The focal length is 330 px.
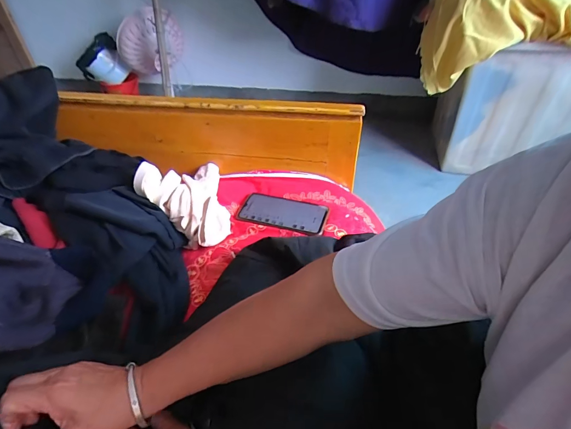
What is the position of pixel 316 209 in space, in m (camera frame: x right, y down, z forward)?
(0.057, -0.010, 0.615)

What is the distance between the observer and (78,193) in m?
0.555

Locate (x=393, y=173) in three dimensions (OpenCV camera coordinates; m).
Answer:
(0.527, -0.202, 1.622)

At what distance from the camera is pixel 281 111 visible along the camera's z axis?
23.52 inches

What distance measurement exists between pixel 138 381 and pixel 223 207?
1.139 feet

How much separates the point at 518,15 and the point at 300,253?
4.151 ft

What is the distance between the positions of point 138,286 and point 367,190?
1.232m

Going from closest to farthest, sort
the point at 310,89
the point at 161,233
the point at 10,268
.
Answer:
1. the point at 10,268
2. the point at 161,233
3. the point at 310,89

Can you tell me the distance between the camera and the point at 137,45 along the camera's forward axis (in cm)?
175.1

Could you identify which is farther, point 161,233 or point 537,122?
point 537,122

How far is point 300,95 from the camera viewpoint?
222.1 centimetres

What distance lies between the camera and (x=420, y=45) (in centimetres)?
139.9

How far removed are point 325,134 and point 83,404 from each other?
516 millimetres

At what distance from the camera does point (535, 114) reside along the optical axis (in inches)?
52.37

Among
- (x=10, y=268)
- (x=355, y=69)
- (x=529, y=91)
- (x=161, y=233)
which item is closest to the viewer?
(x=10, y=268)

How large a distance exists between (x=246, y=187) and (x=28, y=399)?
1.535 feet

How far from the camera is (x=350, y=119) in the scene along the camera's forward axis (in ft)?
1.948

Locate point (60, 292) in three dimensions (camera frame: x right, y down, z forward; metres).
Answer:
(-0.310, 0.106, 0.455)

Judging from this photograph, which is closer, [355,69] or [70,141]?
[70,141]

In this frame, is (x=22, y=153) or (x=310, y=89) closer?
(x=22, y=153)

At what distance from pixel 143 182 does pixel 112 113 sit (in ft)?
0.609

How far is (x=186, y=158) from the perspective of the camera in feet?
2.315

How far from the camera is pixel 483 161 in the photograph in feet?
4.992
